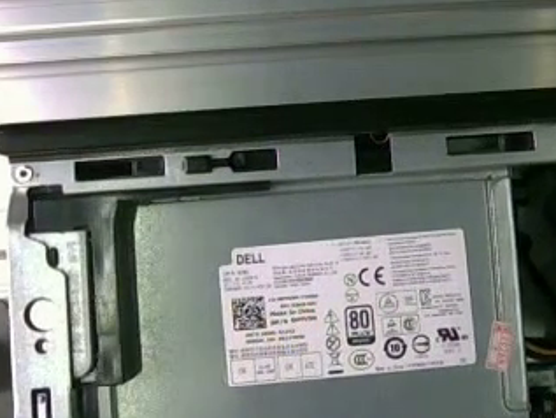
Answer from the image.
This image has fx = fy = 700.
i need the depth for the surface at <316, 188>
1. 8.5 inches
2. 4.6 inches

1

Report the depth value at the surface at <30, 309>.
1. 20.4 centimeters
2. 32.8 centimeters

1

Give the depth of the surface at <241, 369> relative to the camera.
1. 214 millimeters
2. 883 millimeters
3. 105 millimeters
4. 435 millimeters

1

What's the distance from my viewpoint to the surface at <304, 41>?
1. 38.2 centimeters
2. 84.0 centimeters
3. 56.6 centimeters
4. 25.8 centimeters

1

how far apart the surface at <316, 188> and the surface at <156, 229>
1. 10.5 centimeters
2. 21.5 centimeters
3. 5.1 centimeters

3

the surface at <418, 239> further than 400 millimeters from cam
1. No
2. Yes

1

